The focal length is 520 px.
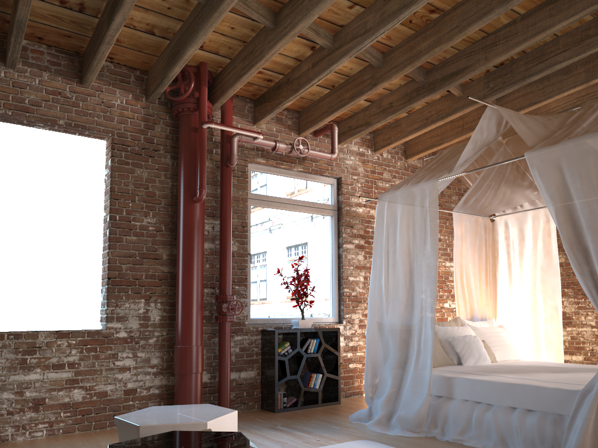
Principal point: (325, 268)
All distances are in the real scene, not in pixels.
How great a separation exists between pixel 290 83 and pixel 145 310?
2.60 metres

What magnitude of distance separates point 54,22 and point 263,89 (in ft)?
6.61

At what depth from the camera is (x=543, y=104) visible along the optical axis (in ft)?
18.1

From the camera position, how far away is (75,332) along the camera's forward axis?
4.47 m

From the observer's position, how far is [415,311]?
450 cm

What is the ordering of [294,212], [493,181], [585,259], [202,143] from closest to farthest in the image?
[585,259] < [202,143] < [493,181] < [294,212]

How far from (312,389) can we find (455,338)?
162 centimetres

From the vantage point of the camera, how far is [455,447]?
380 cm

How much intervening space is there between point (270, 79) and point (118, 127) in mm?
1560

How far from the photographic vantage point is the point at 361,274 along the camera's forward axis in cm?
644

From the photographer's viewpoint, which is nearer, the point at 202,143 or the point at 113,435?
the point at 113,435

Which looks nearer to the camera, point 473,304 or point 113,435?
point 113,435

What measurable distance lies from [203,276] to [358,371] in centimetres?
239

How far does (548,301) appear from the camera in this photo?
540cm

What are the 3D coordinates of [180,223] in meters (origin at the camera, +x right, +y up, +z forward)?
(-1.37, 0.43, 4.88)

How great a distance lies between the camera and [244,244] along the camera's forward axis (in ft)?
18.1

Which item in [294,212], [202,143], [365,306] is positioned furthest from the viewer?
[365,306]

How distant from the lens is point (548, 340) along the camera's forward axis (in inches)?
213

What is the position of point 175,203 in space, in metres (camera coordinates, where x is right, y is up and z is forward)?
(-1.48, 0.65, 5.09)

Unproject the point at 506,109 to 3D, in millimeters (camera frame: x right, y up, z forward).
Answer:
(1440, 1265, 4106)

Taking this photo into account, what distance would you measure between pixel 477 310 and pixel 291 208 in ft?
7.85

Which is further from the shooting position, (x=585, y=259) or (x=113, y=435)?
(x=113, y=435)

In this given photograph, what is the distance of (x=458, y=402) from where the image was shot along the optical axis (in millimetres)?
4037
